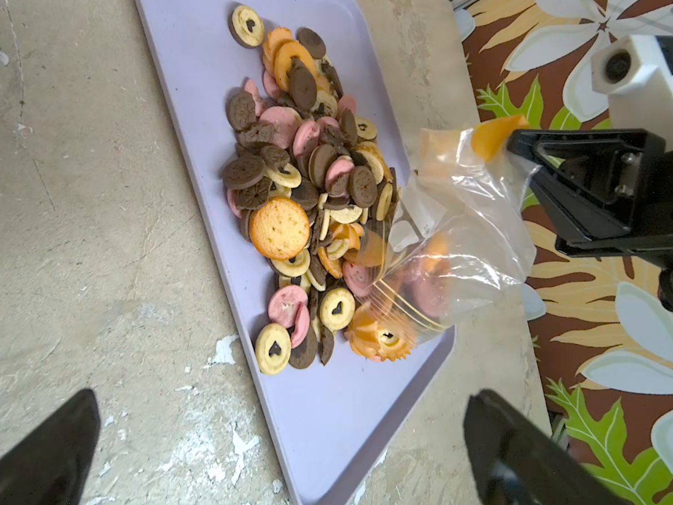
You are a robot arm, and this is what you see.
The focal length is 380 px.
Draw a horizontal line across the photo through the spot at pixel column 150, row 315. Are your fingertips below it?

Yes.

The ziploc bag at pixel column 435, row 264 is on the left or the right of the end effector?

Right.

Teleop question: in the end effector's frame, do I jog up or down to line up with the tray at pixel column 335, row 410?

Down.

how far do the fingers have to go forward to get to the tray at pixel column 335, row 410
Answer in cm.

Around 12.8 cm.

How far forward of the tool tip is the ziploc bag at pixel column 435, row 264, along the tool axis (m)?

Around 0.136 m.

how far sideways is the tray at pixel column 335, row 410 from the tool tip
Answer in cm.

Right by 3.8 cm.

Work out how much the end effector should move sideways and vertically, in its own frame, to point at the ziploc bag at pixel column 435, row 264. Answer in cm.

Right by 9.6 cm / down by 5.5 cm.

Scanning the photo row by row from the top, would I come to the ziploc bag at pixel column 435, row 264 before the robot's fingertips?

Yes.

